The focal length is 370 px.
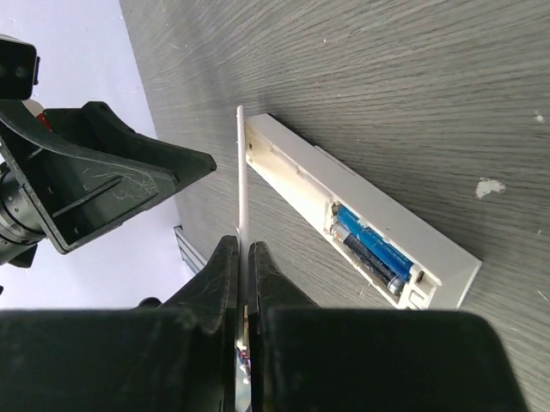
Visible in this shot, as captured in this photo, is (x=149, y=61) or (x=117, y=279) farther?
(x=117, y=279)

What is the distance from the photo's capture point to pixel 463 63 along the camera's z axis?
12.0 cm

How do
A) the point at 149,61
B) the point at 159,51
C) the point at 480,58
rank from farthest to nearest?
the point at 149,61 > the point at 159,51 > the point at 480,58

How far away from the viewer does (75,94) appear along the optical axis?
623 mm

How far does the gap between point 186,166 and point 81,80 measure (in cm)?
47.3

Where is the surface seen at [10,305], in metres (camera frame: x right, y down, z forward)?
(-0.488, 0.183, 0.651)

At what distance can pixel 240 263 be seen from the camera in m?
0.117

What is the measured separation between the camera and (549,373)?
0.418ft

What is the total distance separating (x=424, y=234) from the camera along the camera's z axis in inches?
5.73

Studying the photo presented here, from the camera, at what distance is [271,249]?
317 millimetres

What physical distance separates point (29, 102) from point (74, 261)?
51.4 cm

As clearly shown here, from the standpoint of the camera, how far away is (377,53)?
0.490ft

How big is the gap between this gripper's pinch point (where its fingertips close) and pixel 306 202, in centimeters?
5.1

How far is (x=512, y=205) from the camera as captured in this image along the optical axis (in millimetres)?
121

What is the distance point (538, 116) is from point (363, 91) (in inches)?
2.76

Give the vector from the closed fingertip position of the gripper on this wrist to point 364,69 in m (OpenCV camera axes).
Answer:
(0.049, -0.074, 0.009)

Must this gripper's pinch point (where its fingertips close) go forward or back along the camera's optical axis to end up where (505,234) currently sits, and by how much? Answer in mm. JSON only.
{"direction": "back", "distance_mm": 23}

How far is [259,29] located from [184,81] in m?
0.191

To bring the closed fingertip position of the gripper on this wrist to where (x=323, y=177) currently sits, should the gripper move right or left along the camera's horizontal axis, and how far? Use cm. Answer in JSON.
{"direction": "right", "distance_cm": 3.4}

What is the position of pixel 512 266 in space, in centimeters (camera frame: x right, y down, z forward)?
(7.9, 2.0, 12.7)

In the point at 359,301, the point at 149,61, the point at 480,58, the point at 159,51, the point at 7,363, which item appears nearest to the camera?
the point at 7,363

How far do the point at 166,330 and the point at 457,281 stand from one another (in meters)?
0.125

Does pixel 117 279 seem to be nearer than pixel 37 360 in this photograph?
No

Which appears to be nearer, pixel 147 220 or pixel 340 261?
pixel 340 261

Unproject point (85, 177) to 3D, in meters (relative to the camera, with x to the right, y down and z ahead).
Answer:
(-0.118, -0.018, 0.224)

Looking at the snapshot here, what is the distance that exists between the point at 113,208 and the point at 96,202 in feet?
0.036

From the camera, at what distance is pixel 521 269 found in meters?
0.125
